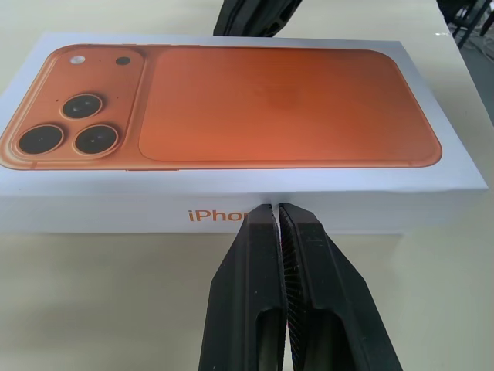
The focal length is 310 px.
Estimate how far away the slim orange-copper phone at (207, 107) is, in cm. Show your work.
Actual size ≈ 16.1 cm
Edges: (18, 107), (419, 107)
Apparent size = 419 − 18 = 401 px
Depth = focal length × actual size ÷ apparent size = 310 × 16.1 ÷ 401 = 12.4 cm
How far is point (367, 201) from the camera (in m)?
0.102
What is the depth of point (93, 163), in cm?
10.3
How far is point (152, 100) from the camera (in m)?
0.121
